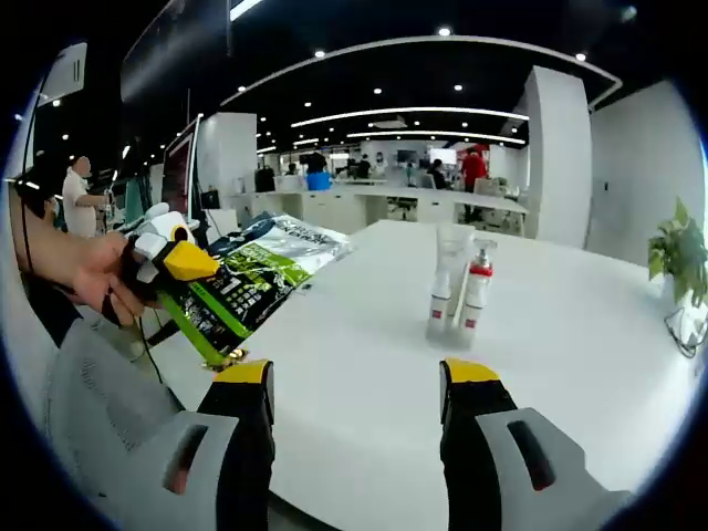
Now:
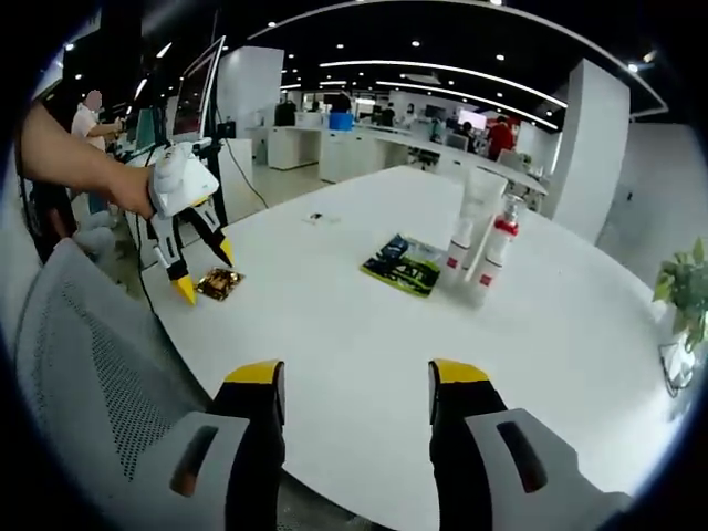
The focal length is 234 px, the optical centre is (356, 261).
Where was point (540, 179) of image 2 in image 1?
[518, 199]
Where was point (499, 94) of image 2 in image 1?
[464, 124]
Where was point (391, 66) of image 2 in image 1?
[358, 118]
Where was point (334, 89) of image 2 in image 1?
[308, 147]
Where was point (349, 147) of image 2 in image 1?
[330, 207]
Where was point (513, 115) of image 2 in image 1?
[481, 141]
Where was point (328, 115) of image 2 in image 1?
[305, 176]
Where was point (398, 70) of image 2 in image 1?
[366, 120]
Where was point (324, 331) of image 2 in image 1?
[328, 395]
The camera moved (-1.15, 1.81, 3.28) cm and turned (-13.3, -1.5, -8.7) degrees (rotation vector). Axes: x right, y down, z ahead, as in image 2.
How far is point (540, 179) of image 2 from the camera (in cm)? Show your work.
In image 1: (518, 199)
Lens distortion: too large to triangulate
Depth ~ 331.7 cm
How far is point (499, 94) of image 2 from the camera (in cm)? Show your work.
In image 1: (464, 124)
Lens distortion: too large to triangulate
Depth ~ 376.3 cm
